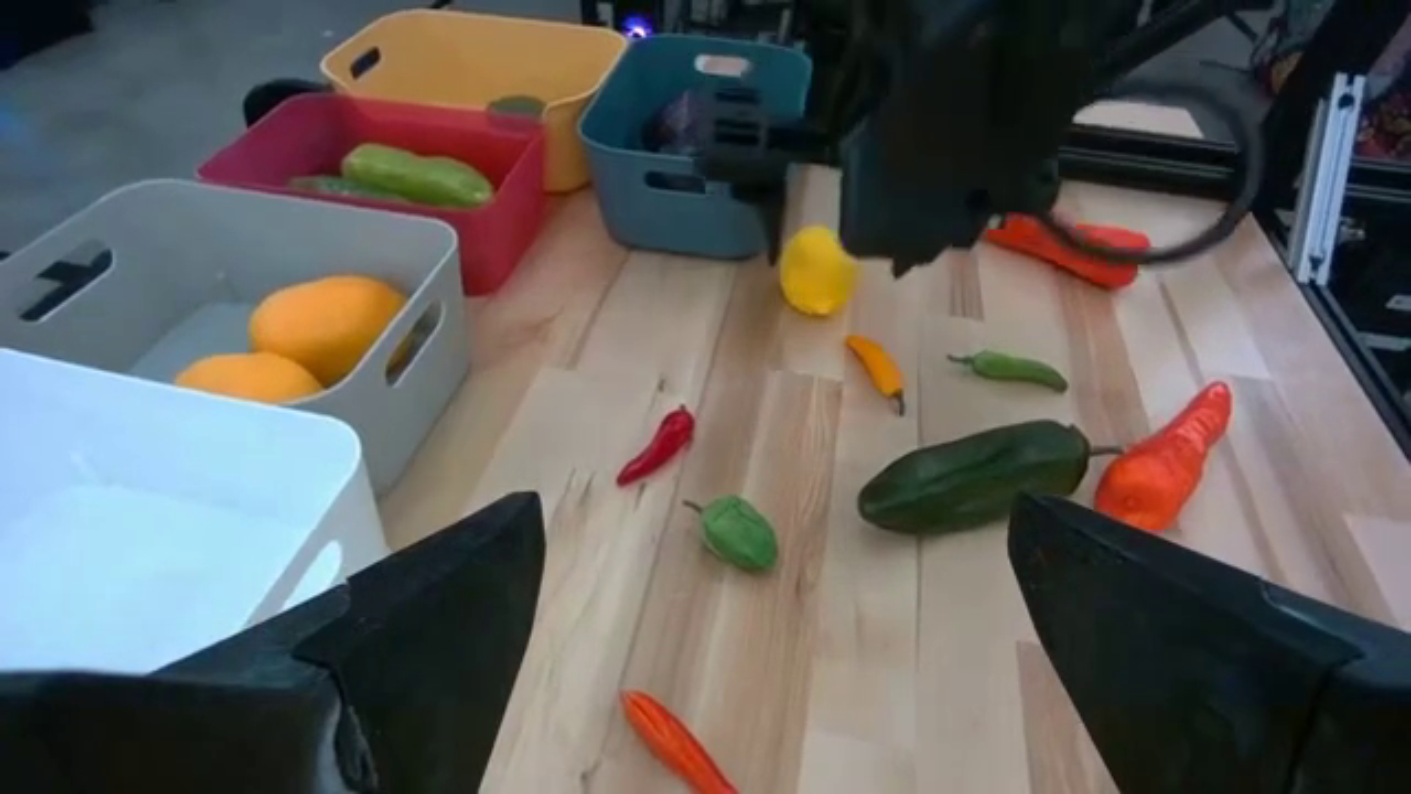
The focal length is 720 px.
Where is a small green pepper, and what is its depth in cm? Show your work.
Position in the image: (737, 532)
Edge pixels: (706, 504), (770, 568)
Size in pixels = √((770 - 706)² + (568 - 504)²) = 91 px
Physical size ≈ 4.0 cm
Distance = focal length × physical size / size in pixels = 720 × 4.0 / 91 = 31.6 cm
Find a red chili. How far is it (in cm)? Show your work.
Position in the image: (655, 448)
Edge pixels: (620, 486), (690, 416)
Size in pixels = √((690 - 620)² + (486 - 416)²) = 99 px
Physical size ≈ 5.3 cm
Distance = focal length × physical size / size in pixels = 720 × 5.3 / 99 = 38.5 cm
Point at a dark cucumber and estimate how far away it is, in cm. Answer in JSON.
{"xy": [973, 479], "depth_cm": 33.9}
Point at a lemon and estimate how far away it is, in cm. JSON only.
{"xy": [816, 270], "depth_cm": 43.6}
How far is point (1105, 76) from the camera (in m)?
0.56
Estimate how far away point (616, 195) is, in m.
0.47
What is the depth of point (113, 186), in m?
2.09
